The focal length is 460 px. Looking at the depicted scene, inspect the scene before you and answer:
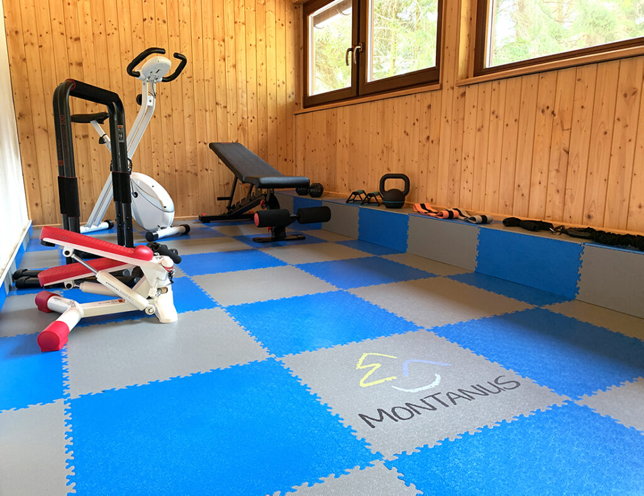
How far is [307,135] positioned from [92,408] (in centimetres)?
493

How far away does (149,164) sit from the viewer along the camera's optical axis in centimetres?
541

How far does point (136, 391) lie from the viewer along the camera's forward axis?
1653mm

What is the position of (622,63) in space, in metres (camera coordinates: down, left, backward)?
(-1.08, -1.76, -2.67)

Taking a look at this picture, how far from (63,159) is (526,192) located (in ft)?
9.82

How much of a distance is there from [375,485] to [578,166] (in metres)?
2.58

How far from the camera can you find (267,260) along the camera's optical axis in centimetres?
369

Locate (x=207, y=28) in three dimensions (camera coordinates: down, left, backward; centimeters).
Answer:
(-264, 138, -550)

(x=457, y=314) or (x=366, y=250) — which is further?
(x=366, y=250)

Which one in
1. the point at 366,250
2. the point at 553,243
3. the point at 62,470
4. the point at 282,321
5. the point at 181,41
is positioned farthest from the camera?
the point at 181,41

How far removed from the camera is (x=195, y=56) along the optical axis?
216 inches

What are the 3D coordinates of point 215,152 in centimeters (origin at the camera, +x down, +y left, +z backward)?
(-98, 109, -468)

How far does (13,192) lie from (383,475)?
3874 millimetres

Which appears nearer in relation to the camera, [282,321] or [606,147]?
[282,321]

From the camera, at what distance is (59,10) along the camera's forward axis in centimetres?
477

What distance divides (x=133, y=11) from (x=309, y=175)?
2748 mm

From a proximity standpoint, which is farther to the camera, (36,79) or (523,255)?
(36,79)

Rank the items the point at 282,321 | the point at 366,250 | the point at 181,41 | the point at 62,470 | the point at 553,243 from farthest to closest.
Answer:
the point at 181,41 → the point at 366,250 → the point at 553,243 → the point at 282,321 → the point at 62,470

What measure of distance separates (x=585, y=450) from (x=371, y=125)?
13.0ft

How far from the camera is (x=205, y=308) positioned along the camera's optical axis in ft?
8.36

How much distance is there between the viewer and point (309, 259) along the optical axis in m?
3.71

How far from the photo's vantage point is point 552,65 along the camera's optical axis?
3.01m

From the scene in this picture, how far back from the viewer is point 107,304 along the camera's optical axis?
2.30 m
